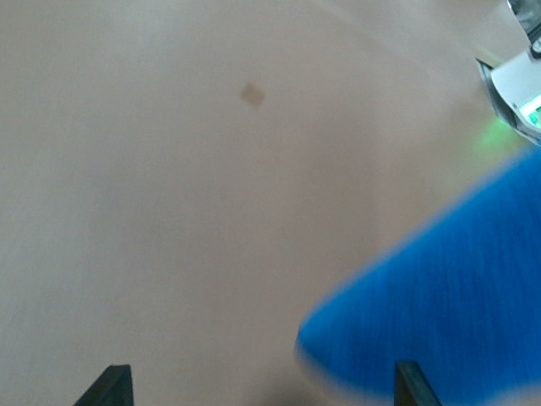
The blue towel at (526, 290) within 30 cm of the fingers' ends?
A) No
B) Yes
B
